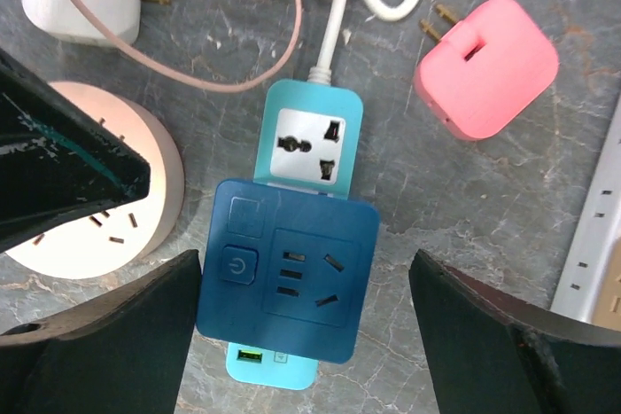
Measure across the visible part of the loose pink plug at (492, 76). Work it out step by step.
Real size ≈ 5.7 cm
Edges: (450, 30), (522, 110)
Apparent size = sqrt((522 - 450)^2 + (110 - 30)^2) = 108 px
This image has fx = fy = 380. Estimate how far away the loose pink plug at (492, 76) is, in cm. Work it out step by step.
Distance = focal length * real size / apparent size = 380 * 5.7 / 108 = 20.1 cm
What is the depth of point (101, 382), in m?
0.078
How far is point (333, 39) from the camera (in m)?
0.201
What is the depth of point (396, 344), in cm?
23.3
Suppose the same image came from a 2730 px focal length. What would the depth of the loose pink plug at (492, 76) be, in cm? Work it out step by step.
Distance = focal length * real size / apparent size = 2730 * 5.7 / 108 = 144.1 cm
